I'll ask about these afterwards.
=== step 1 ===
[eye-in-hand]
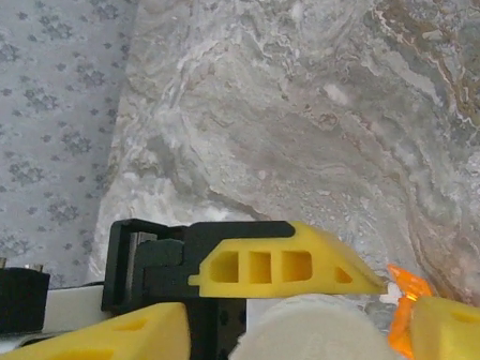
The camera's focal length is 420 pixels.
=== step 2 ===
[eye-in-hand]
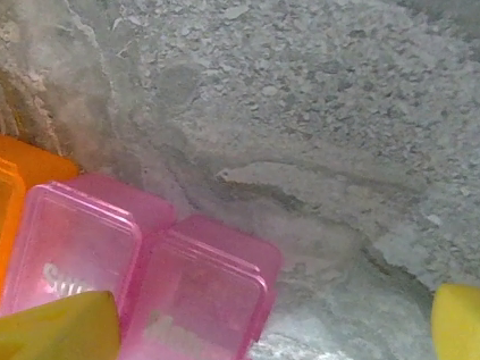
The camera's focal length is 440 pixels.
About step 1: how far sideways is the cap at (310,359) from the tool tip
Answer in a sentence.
The left/right gap between the gripper fingers and the cap at (310,359) measures 0.2 cm right.
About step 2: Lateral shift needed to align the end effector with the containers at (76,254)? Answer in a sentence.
Taken left-right from the claw, the containers at (76,254) are located 4.3 cm left.
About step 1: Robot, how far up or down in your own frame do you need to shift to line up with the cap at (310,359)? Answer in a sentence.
According to the wrist camera, the cap at (310,359) sits relative to the claw's center line at 0.8 cm down.
